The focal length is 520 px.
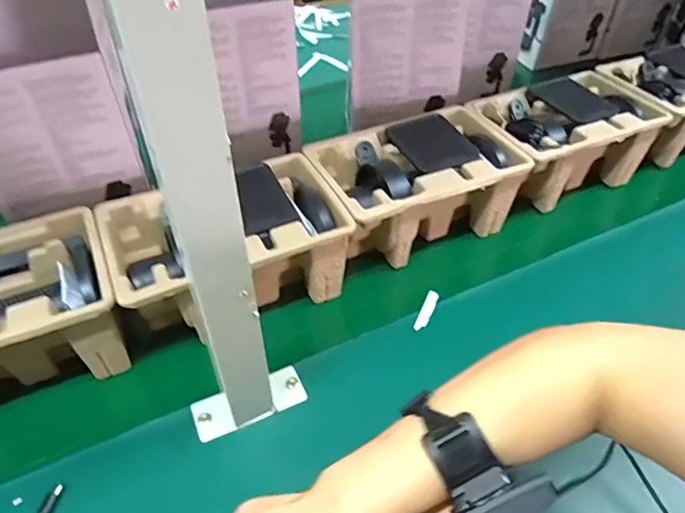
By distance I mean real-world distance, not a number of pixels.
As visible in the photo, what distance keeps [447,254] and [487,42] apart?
385 millimetres

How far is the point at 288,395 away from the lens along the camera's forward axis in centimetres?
48.2

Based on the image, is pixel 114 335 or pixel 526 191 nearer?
pixel 114 335

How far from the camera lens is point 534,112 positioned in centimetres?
68.5

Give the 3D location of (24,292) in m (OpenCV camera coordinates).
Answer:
(-0.291, 0.033, 0.475)

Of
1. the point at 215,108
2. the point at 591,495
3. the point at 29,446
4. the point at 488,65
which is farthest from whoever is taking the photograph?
the point at 488,65

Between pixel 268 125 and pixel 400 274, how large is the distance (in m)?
0.27

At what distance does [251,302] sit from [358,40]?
43.0cm

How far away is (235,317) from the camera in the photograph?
36.7cm

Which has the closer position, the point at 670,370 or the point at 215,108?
the point at 215,108

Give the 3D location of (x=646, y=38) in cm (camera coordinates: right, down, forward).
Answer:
(61.4, -44.1, 105.0)

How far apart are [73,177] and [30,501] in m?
0.31

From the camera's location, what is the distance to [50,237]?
50.4 cm

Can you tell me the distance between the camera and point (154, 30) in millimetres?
228

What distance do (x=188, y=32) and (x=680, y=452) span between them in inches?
13.15

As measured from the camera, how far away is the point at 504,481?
32.7 centimetres

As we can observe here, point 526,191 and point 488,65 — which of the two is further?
point 488,65

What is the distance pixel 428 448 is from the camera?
319 millimetres

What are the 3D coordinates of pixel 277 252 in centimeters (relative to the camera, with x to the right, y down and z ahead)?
(-6.0, -0.4, 48.6)

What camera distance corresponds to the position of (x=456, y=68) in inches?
27.35

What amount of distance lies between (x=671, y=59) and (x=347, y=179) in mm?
526

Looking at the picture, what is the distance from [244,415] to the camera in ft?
1.47

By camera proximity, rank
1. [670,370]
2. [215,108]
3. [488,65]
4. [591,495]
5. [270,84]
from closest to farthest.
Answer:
[215,108] < [670,370] < [591,495] < [270,84] < [488,65]
